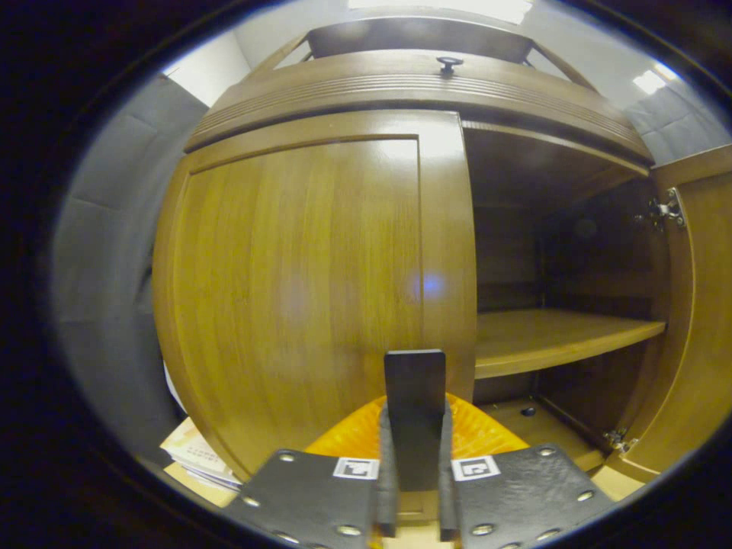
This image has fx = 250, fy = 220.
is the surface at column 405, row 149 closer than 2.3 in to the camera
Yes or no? No
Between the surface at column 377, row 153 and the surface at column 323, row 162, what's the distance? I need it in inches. 0.8
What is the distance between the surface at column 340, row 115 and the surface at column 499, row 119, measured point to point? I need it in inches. 2.7
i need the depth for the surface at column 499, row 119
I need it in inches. 2.9
